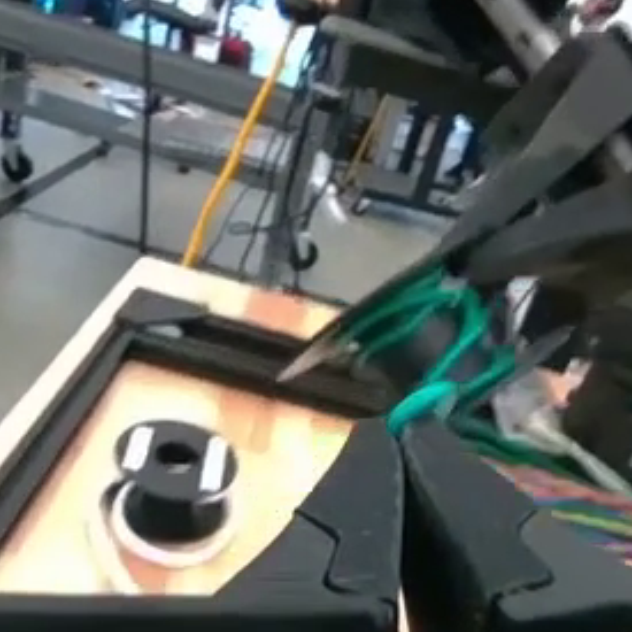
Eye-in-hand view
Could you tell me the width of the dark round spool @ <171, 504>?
Edge to edge, the dark round spool @ <171, 504> spans 5.4 centimetres.
